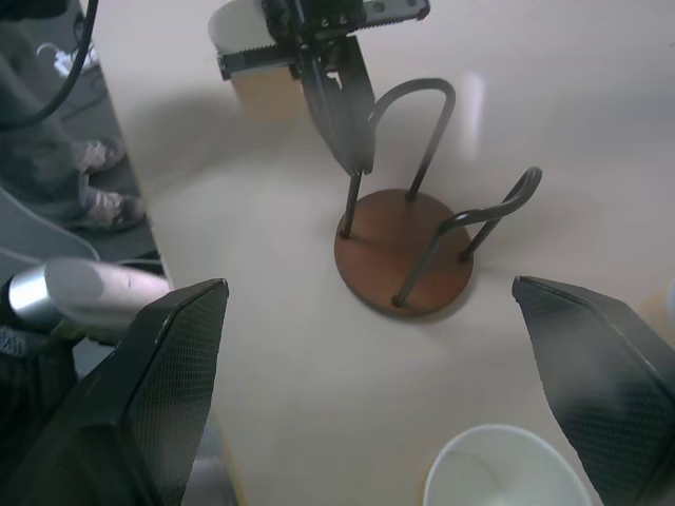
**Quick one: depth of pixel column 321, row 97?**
About 228 mm.

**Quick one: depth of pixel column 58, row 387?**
About 375 mm.

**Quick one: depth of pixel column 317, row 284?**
About 316 mm.

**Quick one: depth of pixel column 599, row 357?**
About 72 mm.

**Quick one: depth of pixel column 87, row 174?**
About 1160 mm.

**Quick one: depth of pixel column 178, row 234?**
About 338 mm.

